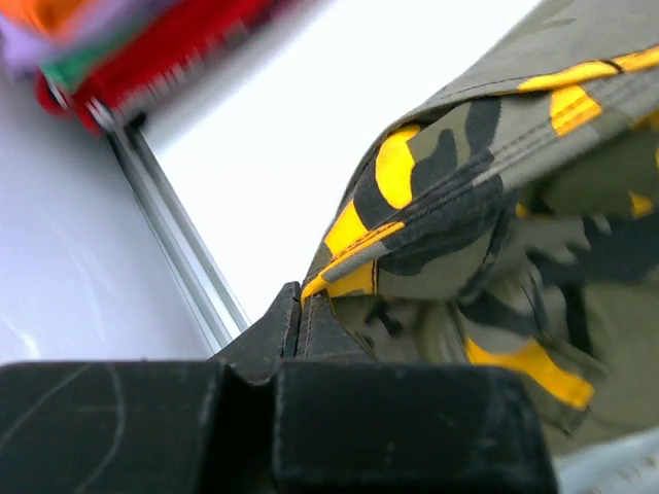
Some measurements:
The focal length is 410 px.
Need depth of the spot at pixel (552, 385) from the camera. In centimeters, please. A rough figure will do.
About 26 centimeters.
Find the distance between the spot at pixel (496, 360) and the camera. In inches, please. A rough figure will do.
About 10 inches.
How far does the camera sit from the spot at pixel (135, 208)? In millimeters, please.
About 384 millimeters.
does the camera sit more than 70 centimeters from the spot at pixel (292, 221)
No.
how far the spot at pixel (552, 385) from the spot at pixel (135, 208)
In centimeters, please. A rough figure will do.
About 37 centimeters.
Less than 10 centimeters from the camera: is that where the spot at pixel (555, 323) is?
No.
